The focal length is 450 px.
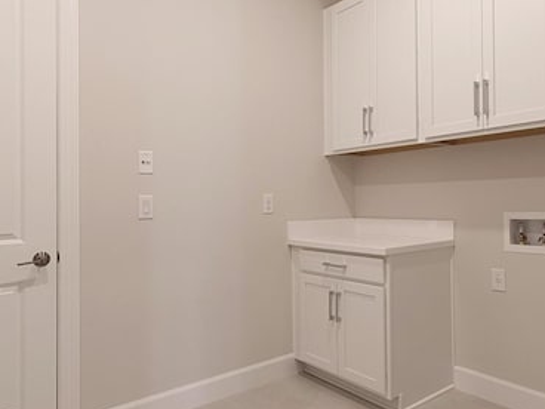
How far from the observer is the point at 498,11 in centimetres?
203

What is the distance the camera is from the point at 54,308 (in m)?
2.17

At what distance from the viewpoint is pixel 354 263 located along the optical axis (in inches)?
97.2

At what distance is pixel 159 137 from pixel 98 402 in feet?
4.46

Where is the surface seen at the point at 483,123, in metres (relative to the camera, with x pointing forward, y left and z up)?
(2.11, -1.05, 0.40)

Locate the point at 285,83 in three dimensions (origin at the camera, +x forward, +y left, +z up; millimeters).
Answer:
(2938, -93, 792)

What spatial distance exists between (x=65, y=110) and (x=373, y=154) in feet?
6.27

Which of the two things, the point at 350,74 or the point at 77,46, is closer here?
the point at 77,46

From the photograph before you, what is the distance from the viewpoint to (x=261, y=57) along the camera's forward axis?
284 centimetres

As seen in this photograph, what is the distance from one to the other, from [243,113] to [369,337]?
1506 millimetres

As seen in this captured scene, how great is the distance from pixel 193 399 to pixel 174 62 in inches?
73.0

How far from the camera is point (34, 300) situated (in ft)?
6.99

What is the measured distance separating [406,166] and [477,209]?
1.93 ft

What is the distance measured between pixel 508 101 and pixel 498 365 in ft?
4.73

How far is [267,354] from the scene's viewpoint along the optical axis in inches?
112

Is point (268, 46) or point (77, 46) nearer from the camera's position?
point (77, 46)

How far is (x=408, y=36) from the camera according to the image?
250cm

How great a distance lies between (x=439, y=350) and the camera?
8.24ft

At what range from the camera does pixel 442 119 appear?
2302mm

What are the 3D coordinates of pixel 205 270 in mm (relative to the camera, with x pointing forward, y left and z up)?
(2607, 374, -378)

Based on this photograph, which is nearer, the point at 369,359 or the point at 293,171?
the point at 369,359
